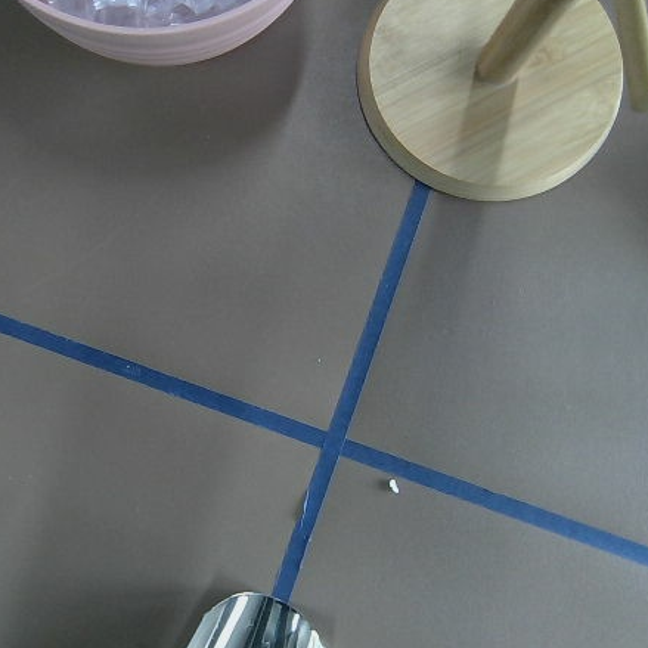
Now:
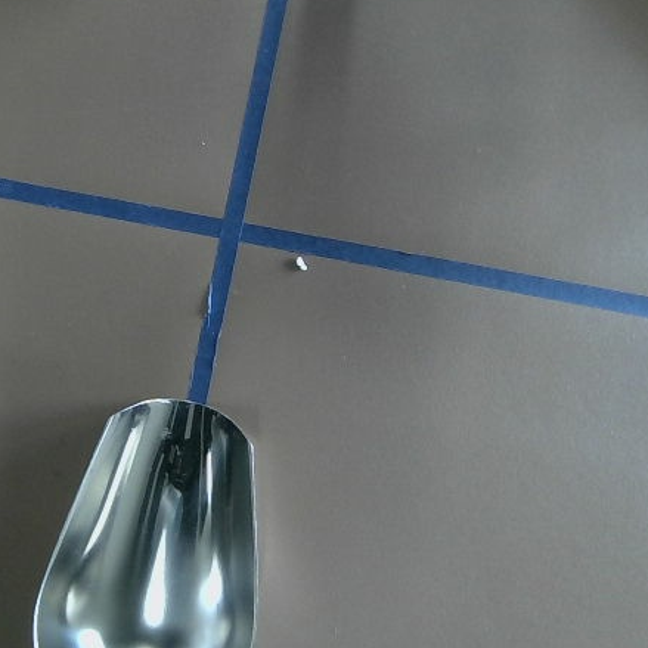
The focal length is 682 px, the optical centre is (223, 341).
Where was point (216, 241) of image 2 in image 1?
[318, 451]
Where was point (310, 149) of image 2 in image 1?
[415, 381]
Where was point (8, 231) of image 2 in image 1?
[130, 410]
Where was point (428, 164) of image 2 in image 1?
[520, 412]
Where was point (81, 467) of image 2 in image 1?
[164, 642]
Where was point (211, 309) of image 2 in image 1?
[305, 513]
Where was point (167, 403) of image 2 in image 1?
[258, 598]
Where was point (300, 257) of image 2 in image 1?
[393, 479]
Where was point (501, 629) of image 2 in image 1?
out of view
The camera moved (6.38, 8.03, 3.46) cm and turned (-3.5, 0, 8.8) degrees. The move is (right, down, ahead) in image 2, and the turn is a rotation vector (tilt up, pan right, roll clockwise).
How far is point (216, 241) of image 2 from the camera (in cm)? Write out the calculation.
Match in image 1: (318, 451)
Lens distortion: small
With the camera's turn undone = (318, 451) rotated by (3.5, 0, -8.8) degrees = (330, 393)
Disparity in y = 393 - 241 = 152 px
Pixels from centre = 393 - 341 = 52 px
Depth = (focal length * move down - pixels from centre * move ahead) / disparity = (682 * 8.03 - 52 * 3.46) / 152 = (5476.46 - 179.92) / 152 = 5296.54 / 152 = 34.8 cm
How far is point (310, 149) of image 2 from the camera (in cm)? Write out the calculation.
Match in image 1: (415, 381)
Lens distortion: small
With the camera's turn undone = (415, 381) rotated by (3.5, 0, -8.8) degrees = (416, 310)
Disparity in y = 310 - 149 = 161 px
Pixels from centre = 310 - 341 = -31 px
Depth = (focal length * move down - pixels from centre * move ahead) / disparity = (682 * 8.03 - (-31) * 3.46) / 161 = (5476.46 - (-107.26)) / 161 = 5583.72 / 161 = 34.7 cm
